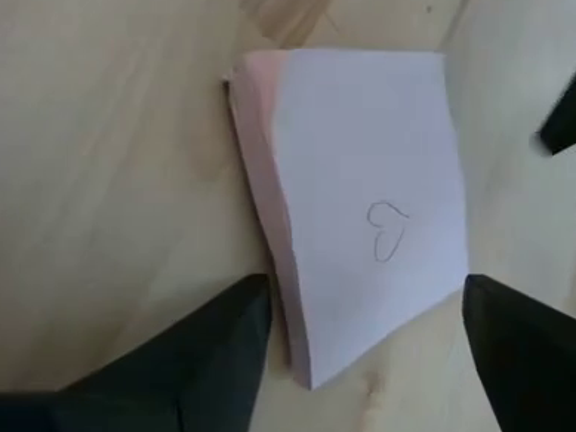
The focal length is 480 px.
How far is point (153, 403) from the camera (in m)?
0.054
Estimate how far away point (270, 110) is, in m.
0.095
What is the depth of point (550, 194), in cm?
20.9
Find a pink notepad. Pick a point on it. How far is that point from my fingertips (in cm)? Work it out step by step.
Where the fingertips would meet: at (363, 293), depth: about 10.9 cm
Pink notepad: at (347, 135), depth: about 10.9 cm
Forward = object depth - fingertip depth = 10.9 - 10.9 = 0.0 cm
Right of the fingertips: about -0.4 cm
Down from the fingertips: about -3.6 cm
Straight-line distance = sqrt(forward^2 + right^2 + down^2) = sqrt(0.0^2 + (-0.4)^2 + (-3.6)^2) = 3.6 cm
